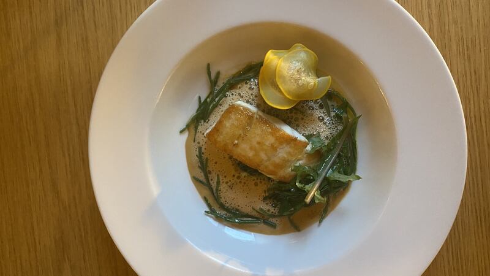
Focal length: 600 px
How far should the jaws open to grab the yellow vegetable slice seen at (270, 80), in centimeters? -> 4.1 centimeters
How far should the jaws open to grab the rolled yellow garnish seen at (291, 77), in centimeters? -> 5.1 centimeters
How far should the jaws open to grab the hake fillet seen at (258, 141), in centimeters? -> 3.9 centimeters
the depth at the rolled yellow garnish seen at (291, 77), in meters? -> 0.421 meters
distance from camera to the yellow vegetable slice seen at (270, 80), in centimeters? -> 42.9 centimeters
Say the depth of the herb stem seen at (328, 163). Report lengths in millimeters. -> 435 millimeters
